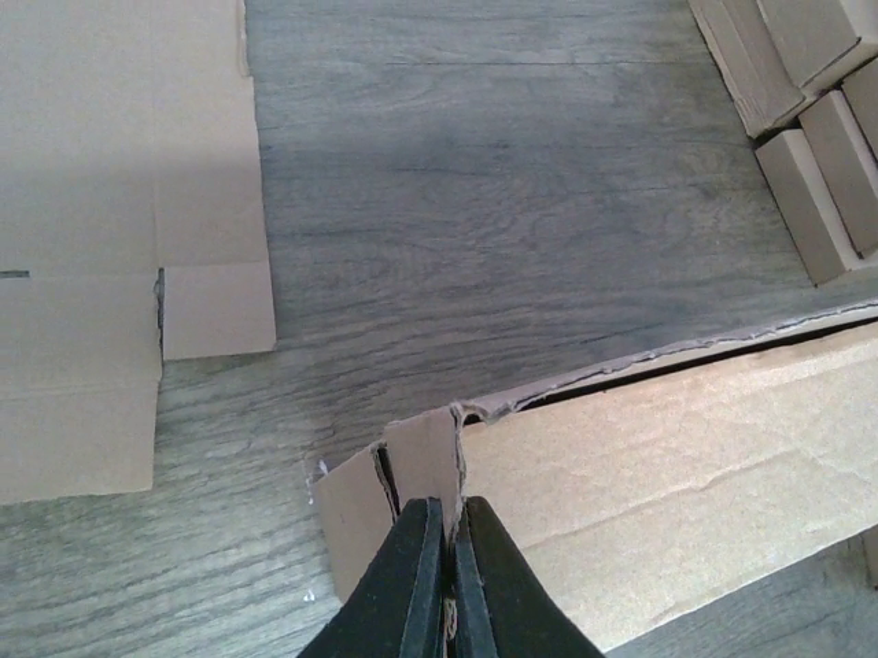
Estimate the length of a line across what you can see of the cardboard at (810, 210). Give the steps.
Real size ≈ 13.5 cm
Opposite edges: (770, 141), (850, 277)
Apparent size = sqrt((850 - 770)^2 + (277 - 141)^2) = 158 px
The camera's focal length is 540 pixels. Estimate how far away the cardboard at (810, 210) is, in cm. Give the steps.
Distance from the camera = focal length * real size / apparent size = 540 * 13.5 / 158 = 46.1 cm
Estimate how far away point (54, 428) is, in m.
0.252
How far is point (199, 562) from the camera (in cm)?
26.3
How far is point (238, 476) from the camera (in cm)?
28.0
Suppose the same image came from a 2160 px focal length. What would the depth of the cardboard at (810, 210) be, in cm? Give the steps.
Distance from the camera = focal length * real size / apparent size = 2160 * 13.5 / 158 = 184.6 cm
